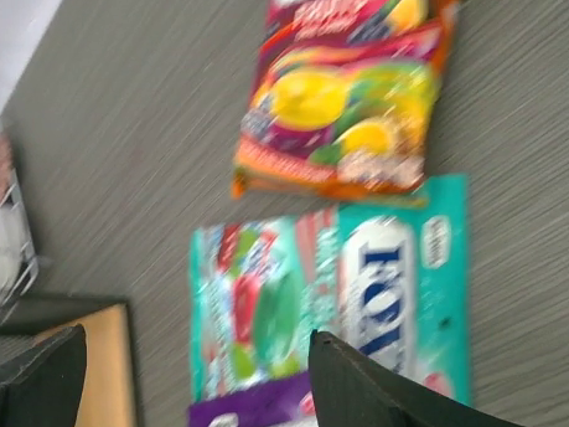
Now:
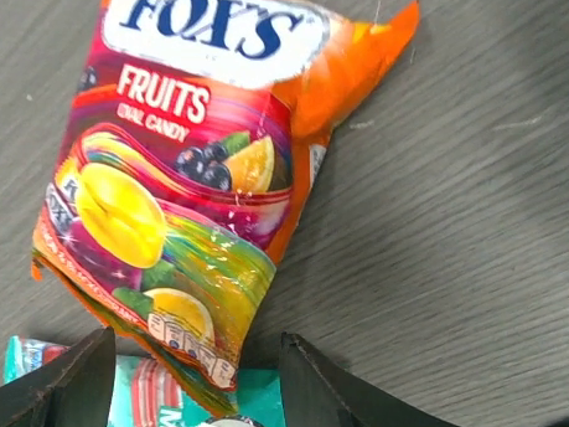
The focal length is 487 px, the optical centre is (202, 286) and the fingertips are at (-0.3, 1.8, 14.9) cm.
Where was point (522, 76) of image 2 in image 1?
out of view
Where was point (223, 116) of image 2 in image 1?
out of view
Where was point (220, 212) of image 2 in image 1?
[389, 51]
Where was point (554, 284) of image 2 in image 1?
out of view
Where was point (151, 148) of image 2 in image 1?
[327, 42]
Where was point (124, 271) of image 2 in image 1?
[317, 133]
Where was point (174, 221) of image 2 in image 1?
[352, 76]
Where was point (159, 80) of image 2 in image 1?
out of view
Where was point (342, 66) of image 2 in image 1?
out of view
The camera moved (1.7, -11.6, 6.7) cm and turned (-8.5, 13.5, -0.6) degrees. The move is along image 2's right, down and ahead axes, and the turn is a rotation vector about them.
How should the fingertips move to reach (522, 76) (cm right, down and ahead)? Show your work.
In image 1: out of view, so can't triangulate
Depth by eye ≈ 14.6 cm
Right of the camera = (x - centre x) * depth / focal length = (522 - 202) * 14.6 / 487 = 9.6 cm
Down from the camera = (y - centre y) * depth / focal length = (76 - 286) * 14.6 / 487 = -6.3 cm
From the fingertips = (right, down, depth) - fingertips = (9.6, -6.3, 14.6) - (-0.3, 1.8, 14.9) = (9.9, -8.1, -0.3) cm
Is that point where the fingertips would close? no
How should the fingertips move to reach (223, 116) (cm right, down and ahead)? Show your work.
In image 1: out of view, so can't triangulate
Depth by eye ≈ 15.2 cm
Right of the camera = (x - centre x) * depth / focal length = (223 - 202) * 15.2 / 487 = 0.7 cm
Down from the camera = (y - centre y) * depth / focal length = (116 - 286) * 15.2 / 487 = -5.3 cm
From the fingertips = (right, down, depth) - fingertips = (0.7, -5.3, 15.2) - (-0.3, 1.8, 14.9) = (1.0, -7.1, 0.3) cm
Is that point where the fingertips would close? no
